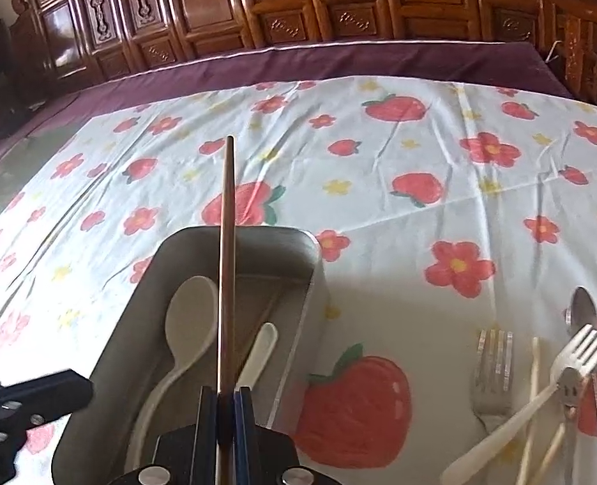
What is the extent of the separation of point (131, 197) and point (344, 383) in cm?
34.0

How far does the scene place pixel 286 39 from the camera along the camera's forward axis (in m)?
1.14

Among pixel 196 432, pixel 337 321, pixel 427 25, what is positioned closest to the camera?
pixel 196 432

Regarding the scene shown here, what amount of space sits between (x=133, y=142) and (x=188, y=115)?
94 mm

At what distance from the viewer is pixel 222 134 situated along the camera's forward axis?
19.87 inches

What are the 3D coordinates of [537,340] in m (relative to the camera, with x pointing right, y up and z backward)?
(0.169, -0.059, -0.231)

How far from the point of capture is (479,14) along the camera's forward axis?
90.5 centimetres

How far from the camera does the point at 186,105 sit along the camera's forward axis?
61.6cm

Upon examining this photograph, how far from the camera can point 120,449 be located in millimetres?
219

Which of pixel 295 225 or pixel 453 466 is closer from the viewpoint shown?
pixel 453 466

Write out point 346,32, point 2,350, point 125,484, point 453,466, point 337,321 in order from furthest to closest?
point 346,32
point 2,350
point 337,321
point 453,466
point 125,484

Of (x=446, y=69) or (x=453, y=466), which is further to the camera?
(x=446, y=69)

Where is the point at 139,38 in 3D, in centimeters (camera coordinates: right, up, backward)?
(-54.3, 78.6, -124.6)

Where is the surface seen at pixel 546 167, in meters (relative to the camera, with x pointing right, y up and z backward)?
(0.267, 0.089, -0.356)

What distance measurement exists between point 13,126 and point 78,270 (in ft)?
4.83

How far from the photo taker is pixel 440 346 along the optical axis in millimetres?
244

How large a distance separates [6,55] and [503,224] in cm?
207.5

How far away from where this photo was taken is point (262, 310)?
286 millimetres

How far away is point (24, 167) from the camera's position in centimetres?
64.8

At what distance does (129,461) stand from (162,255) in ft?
0.49

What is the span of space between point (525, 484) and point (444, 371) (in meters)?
0.09

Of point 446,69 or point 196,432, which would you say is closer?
point 196,432

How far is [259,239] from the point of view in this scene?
0.28 metres
